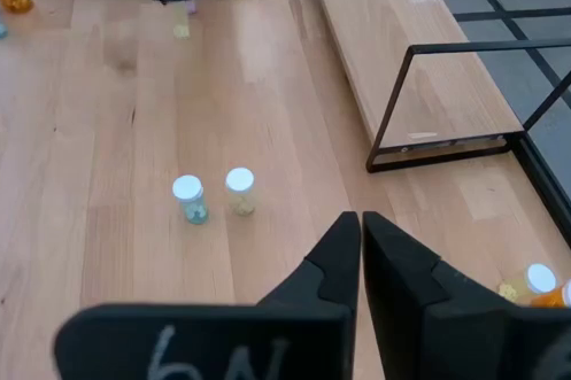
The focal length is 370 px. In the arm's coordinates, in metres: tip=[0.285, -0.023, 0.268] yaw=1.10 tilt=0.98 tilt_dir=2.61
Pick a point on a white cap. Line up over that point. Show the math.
White cap: at (186, 185)
Where the gripper would land: (304, 366)
Offset right in the image: about -0.121 m
Offset up in the image: about 0.143 m
Image right, in the arm's axes = (cos(yaw), sin(yaw)) = (cos(1.10), sin(1.10)) = (0.454, 0.891)
Image up, in the arm's axes = (-sin(yaw), cos(yaw)) = (-0.891, 0.454)
Move = offset right * image right + offset up * image up = -0.121 * (0.454, 0.891) + 0.143 * (-0.891, 0.454) = (-0.182, -0.043) m
Goal = tip + move = (0.285, -0.023) + (-0.182, -0.043) = (0.103, -0.066) m
Distance to move = sqrt((-0.182)^2 + (-0.043)^2) = 0.187 m
Already lined up (within 0.02 m)? 0.187 >= 0.02, so no
